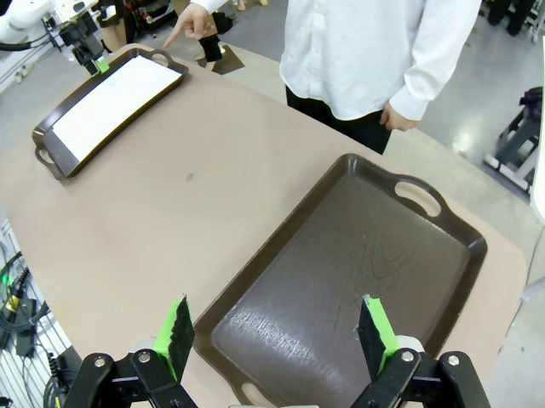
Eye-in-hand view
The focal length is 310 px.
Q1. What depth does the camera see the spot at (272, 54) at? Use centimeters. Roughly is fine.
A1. About 186cm.

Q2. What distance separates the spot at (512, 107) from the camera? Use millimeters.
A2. 1437mm from the camera.

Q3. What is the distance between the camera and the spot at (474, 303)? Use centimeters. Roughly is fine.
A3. Roughly 35cm.

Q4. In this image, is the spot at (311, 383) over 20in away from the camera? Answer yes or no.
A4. no

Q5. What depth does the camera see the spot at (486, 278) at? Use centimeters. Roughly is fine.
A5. Maybe 36cm.

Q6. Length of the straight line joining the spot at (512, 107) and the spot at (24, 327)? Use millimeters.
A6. Roughly 2446mm.

